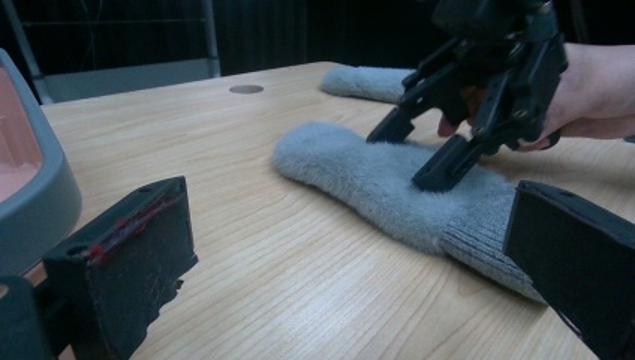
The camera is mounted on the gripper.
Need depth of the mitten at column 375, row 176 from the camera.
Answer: 0.214 metres.
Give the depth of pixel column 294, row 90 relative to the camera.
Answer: 0.481 metres.
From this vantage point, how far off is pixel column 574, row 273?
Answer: 0.071 metres.
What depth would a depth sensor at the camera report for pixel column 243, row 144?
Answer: 0.315 metres.
